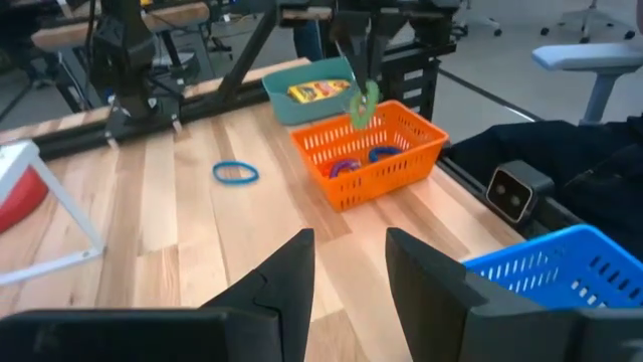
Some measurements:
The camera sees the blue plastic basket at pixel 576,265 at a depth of 9.9 in.
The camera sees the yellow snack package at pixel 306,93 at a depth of 21.2 in.
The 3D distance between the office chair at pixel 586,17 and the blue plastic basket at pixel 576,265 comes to 152.8 in.
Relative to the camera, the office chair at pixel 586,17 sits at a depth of 117.5 in.
